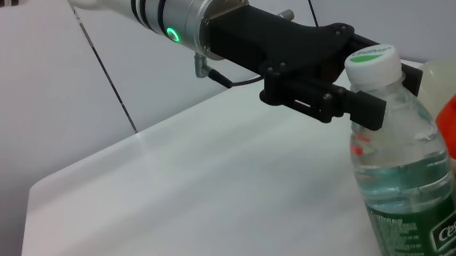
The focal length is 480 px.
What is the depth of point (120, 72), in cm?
85.2
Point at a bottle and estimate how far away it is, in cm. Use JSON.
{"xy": [404, 174], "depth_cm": 29.7}
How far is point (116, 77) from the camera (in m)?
0.852
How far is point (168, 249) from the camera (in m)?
0.505
